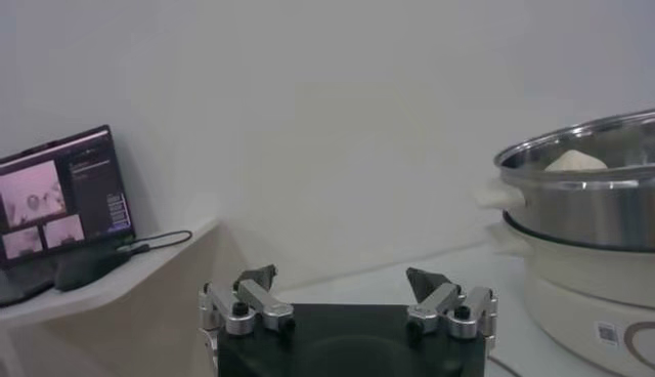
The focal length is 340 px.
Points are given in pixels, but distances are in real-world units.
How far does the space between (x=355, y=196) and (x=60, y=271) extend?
20.24 inches

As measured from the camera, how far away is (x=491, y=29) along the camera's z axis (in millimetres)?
615

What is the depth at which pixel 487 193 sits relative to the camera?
1.294 feet

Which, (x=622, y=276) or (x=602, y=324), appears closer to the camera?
(x=622, y=276)

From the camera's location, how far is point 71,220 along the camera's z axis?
0.747 meters

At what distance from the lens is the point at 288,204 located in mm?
722

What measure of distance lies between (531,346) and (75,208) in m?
0.892

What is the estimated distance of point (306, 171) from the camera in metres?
0.704

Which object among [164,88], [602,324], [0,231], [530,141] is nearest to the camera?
[602,324]

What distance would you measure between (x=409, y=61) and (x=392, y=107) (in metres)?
0.089

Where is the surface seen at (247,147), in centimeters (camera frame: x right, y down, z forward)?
(-17.2, -9.0, 70.8)

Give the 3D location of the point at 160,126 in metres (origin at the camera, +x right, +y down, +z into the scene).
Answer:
(-0.364, -0.136, 0.721)

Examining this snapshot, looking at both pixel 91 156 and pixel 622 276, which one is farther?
pixel 91 156

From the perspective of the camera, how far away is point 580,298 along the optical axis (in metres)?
0.347

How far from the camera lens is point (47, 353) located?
0.869m

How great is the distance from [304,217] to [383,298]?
0.768ft

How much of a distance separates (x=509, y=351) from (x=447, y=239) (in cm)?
30.3

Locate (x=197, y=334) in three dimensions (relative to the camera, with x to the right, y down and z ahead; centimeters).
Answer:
(-31.9, 34.9, 80.8)

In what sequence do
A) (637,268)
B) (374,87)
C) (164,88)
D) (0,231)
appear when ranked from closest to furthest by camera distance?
(637,268)
(374,87)
(164,88)
(0,231)

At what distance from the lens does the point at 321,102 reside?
675 mm

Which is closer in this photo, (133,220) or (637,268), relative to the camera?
(637,268)

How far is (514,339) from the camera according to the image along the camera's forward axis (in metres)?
0.427

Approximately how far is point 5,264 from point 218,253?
0.507m
